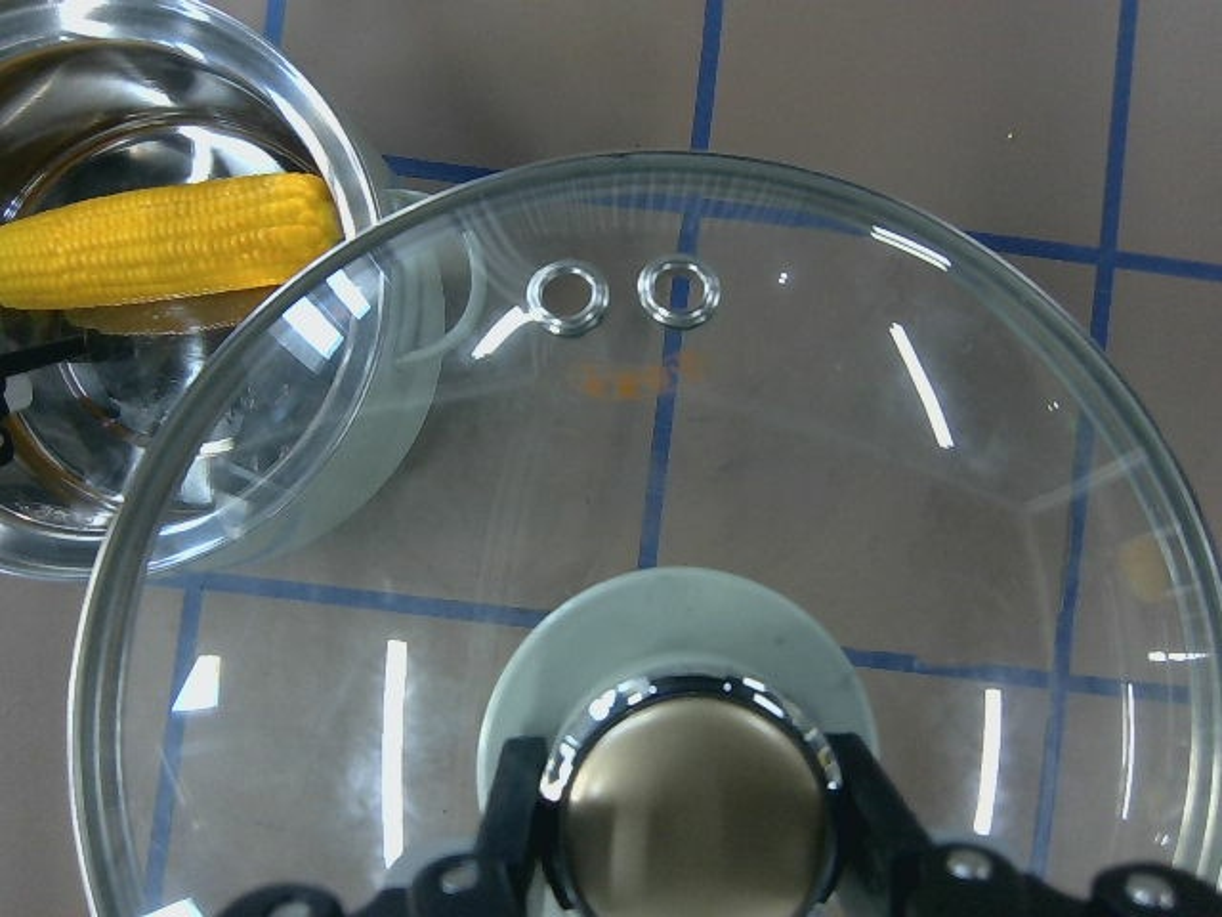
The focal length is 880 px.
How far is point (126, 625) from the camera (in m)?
0.189
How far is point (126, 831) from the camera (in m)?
0.185
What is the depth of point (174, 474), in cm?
19.3
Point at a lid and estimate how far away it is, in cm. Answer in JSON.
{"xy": [642, 415], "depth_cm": 45.0}
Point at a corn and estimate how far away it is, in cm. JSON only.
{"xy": [222, 234], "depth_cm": 38.4}
